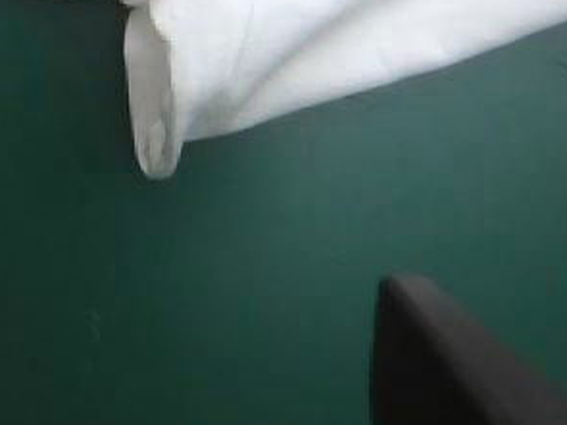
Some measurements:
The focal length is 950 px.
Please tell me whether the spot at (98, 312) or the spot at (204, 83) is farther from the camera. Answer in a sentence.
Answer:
Between the spot at (98, 312) and the spot at (204, 83), the object deeper in the scene is the spot at (98, 312).
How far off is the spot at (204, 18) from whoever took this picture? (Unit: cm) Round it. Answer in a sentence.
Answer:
In this image, the depth of the spot at (204, 18) is roughly 21 centimeters.
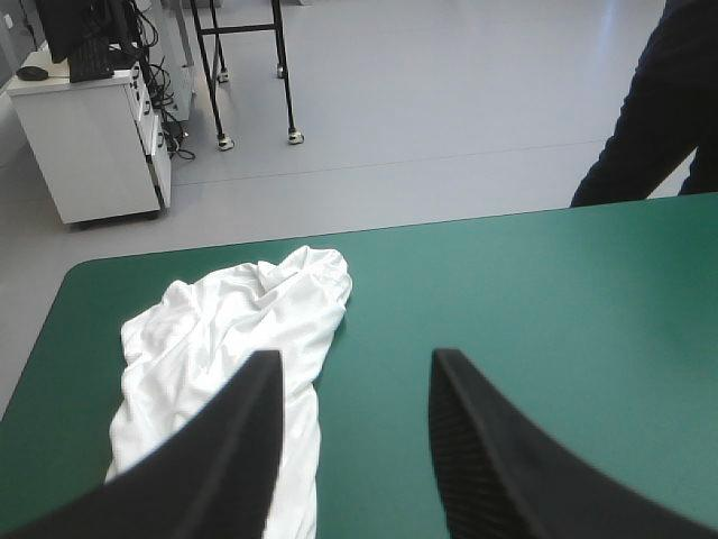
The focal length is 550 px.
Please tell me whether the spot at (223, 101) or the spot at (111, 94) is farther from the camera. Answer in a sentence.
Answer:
Between the spot at (223, 101) and the spot at (111, 94), the object deeper in the scene is the spot at (223, 101).
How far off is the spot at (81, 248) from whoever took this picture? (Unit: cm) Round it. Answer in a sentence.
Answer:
In this image, the depth of the spot at (81, 248) is roughly 220 centimeters.
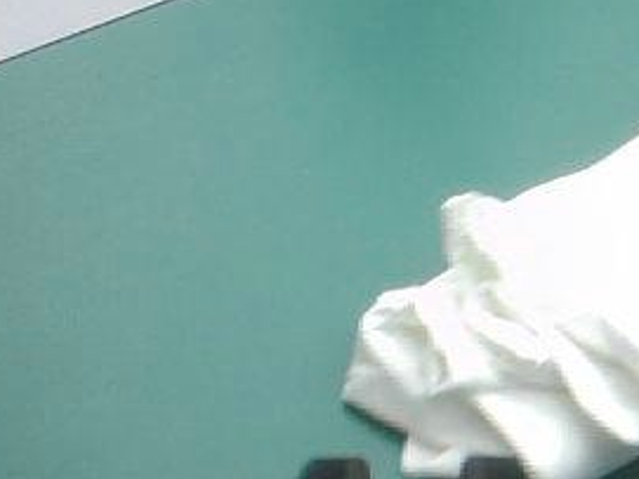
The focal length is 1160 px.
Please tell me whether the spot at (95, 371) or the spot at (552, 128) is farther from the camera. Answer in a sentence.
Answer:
Between the spot at (95, 371) and the spot at (552, 128), the object deeper in the scene is the spot at (552, 128).
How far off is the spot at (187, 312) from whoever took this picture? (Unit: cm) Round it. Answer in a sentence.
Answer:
In this image, the depth of the spot at (187, 312) is roughly 59 centimeters.
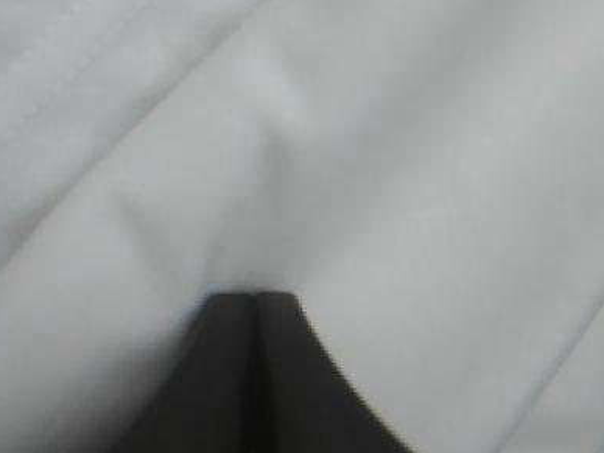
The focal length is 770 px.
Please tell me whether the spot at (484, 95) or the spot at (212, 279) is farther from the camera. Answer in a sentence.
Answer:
Between the spot at (484, 95) and the spot at (212, 279), the object deeper in the scene is the spot at (484, 95).
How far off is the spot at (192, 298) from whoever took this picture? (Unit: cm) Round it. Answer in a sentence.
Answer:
In this image, the depth of the spot at (192, 298) is roughly 12 centimeters.
